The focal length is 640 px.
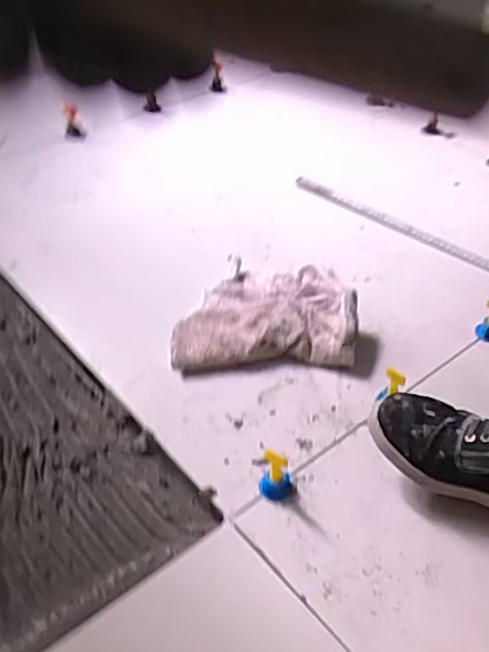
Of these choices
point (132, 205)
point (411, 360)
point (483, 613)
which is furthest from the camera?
point (132, 205)

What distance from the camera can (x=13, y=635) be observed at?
1.731ft

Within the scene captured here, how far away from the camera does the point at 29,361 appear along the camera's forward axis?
77.9 cm

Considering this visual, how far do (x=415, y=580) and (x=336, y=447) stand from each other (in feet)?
0.53

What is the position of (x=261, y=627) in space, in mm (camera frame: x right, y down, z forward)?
(14, 259, 530)

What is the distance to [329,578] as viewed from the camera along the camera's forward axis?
56.1cm

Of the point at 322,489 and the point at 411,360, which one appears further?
the point at 411,360

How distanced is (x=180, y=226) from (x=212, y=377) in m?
0.30

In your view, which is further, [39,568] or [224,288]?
[224,288]

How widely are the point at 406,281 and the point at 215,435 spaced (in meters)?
0.36

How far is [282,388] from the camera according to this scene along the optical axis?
0.73 meters

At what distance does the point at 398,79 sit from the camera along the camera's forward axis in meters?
0.22

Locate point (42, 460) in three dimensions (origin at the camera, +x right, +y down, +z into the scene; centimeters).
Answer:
(-20.8, 14.1, 67.4)

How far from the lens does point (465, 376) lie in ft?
2.46

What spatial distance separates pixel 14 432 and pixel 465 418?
18.74 inches

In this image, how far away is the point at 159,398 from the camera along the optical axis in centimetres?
71.1

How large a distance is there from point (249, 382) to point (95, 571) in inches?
10.44

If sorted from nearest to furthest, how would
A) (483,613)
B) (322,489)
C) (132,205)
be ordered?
1. (483,613)
2. (322,489)
3. (132,205)

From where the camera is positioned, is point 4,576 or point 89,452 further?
point 89,452

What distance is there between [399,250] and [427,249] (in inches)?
1.61

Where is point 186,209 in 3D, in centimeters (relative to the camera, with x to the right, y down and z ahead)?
(-8.1, -16.7, 95.0)

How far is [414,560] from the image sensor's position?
0.57 metres

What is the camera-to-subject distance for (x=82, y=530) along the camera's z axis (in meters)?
0.61
